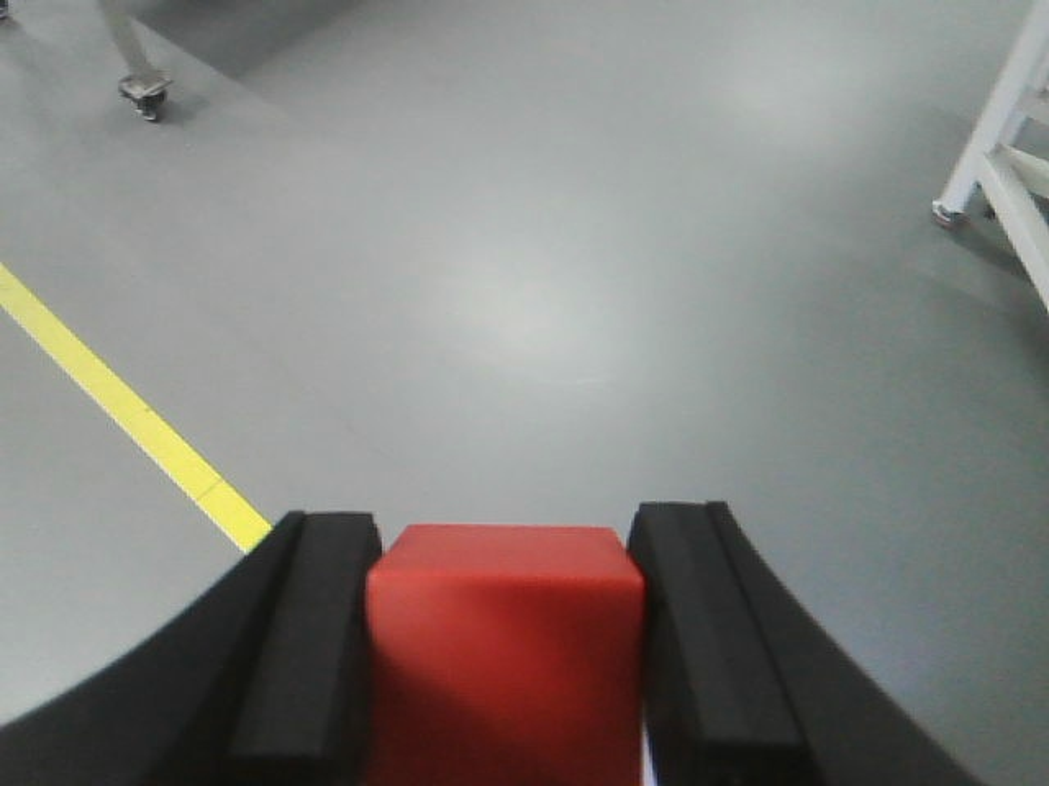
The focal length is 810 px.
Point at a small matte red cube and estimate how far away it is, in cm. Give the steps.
Position in the image: (504, 629)
Opposite edges: (372, 655), (640, 655)
Size in the image = 640 - 372 = 268 px
Physical size ≈ 3.5 cm
Distance from the camera = focal length * physical size / size in the image = 810 * 3.5 / 268 = 10.6 cm
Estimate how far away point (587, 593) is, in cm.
10.6
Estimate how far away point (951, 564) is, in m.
1.16
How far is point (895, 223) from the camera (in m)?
1.55
